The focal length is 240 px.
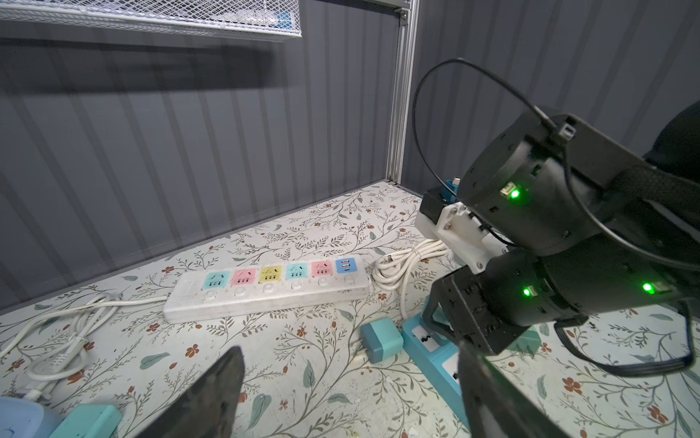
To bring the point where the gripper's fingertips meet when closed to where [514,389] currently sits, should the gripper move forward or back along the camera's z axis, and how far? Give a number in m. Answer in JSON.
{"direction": "back", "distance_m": 0.023}

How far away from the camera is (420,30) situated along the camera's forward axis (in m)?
0.66

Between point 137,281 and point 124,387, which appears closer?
point 124,387

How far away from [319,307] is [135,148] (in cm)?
41.2

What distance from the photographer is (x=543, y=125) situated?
131 mm

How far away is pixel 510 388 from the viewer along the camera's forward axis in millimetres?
70

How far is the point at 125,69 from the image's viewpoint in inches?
15.22

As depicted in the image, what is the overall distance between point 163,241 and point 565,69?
0.85 meters

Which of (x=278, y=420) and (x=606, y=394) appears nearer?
(x=278, y=420)

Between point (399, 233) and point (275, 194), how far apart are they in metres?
0.33

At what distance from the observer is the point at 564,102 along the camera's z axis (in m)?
0.48

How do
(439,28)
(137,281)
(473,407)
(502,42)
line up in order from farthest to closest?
(439,28), (502,42), (137,281), (473,407)

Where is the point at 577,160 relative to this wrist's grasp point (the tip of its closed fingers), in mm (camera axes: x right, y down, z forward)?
(122, -80, 37)

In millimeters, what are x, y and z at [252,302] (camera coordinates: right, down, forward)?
(-144, 116, 363)

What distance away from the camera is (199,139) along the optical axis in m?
0.48

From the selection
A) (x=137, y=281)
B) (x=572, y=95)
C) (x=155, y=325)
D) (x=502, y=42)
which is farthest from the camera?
(x=502, y=42)

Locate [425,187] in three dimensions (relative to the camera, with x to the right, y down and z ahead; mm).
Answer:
(244, -95, 798)

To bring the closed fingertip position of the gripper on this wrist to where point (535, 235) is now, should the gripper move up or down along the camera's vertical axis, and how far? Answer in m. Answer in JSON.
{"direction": "up", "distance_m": 0.042}

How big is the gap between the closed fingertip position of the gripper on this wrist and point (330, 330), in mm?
280

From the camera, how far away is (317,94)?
0.60m

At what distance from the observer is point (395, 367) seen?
31.2cm

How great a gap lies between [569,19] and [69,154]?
868mm

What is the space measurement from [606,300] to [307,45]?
0.62 m

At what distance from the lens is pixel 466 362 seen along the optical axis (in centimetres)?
8.8

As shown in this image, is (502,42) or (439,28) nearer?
(502,42)

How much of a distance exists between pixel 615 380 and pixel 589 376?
0.093 feet

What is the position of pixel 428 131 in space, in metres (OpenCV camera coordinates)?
(0.232, -0.241, 0.730)
